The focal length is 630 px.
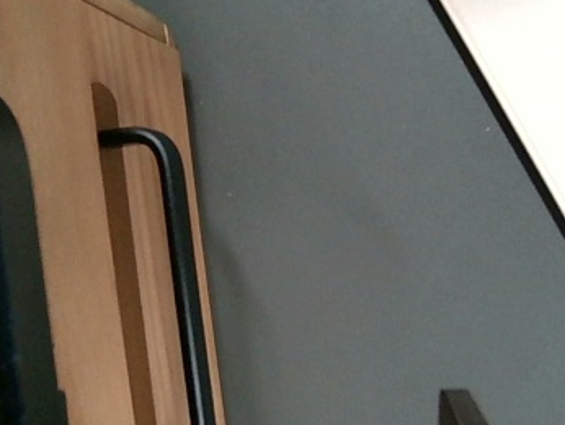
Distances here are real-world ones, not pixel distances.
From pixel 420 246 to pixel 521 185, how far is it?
67mm

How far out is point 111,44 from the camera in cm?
29.0

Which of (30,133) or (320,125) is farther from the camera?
(320,125)

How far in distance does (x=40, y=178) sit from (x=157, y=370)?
116mm

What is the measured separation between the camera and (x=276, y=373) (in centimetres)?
39.4

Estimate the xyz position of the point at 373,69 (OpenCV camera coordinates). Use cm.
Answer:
(5.4, -8.5, 36.8)

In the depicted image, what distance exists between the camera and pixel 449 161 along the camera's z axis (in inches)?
14.26

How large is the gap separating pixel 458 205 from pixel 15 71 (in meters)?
0.251

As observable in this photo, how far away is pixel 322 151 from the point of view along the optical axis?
0.378m

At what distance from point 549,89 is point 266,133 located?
0.538ft

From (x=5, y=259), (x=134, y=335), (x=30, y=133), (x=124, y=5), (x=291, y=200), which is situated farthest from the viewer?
(x=291, y=200)

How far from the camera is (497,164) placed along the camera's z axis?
35.7 cm

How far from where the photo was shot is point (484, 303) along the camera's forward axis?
0.364m

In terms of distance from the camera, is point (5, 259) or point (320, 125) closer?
point (5, 259)

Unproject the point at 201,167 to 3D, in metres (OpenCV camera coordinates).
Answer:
(-0.050, -0.028, 0.394)

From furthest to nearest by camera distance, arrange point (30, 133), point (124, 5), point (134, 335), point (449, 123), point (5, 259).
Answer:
1. point (449, 123)
2. point (124, 5)
3. point (134, 335)
4. point (30, 133)
5. point (5, 259)

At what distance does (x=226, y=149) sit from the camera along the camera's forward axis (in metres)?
0.390

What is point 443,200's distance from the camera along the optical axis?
0.365 m

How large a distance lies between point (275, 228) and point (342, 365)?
92 mm

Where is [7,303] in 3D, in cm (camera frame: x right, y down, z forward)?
(-5.0, 1.6, 11.6)

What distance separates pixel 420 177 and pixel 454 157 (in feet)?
0.074

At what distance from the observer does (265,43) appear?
1.247ft

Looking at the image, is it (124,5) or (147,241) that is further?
(124,5)
